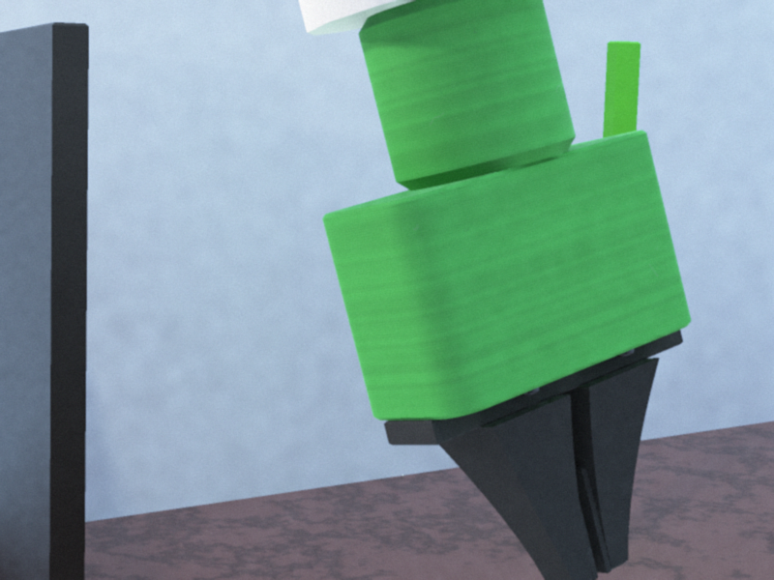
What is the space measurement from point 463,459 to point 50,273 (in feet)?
5.985

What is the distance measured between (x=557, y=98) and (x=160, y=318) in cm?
319.4

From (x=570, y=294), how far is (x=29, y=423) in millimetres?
2106

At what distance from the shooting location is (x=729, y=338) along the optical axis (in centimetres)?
465.0

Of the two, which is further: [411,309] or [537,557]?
[537,557]

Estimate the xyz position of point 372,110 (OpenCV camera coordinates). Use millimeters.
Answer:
(-36, -425, 3804)

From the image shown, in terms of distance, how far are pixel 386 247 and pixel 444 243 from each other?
1.4 cm

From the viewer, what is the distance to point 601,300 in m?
0.397

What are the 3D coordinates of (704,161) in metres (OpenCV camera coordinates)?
(0.891, -0.359, 4.498)

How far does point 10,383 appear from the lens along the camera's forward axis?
2.647 meters

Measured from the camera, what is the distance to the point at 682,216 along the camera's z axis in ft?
14.671

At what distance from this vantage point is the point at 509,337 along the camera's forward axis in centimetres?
37.8

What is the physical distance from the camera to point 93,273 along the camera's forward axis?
3.427 metres

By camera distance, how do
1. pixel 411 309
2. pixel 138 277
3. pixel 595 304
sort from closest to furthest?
pixel 411 309, pixel 595 304, pixel 138 277

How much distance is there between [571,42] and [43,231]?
221.5cm

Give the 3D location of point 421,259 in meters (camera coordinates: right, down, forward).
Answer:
(0.008, -0.007, 0.367)

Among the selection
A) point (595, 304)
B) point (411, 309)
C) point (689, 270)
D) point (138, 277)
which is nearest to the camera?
point (411, 309)

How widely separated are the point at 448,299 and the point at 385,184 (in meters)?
3.495

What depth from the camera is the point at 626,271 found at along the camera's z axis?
0.403 metres

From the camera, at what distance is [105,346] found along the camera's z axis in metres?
3.466

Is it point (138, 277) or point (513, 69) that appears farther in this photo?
point (138, 277)

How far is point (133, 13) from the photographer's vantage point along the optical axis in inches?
134.15
